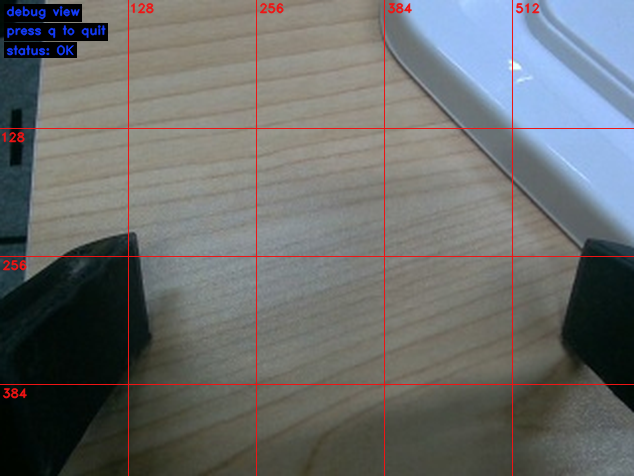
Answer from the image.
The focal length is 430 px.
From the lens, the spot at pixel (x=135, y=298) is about 78 mm away.
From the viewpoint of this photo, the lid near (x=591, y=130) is 113 mm away.
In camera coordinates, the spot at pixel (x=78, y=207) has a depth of 113 mm.
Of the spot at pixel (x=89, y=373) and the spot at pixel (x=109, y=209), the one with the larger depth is the spot at pixel (x=109, y=209).
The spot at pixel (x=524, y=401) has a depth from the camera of 95 mm.
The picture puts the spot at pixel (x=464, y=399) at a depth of 95 mm.
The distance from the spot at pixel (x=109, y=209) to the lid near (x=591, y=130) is 129 mm.
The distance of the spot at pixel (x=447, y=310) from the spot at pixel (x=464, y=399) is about 20 mm.
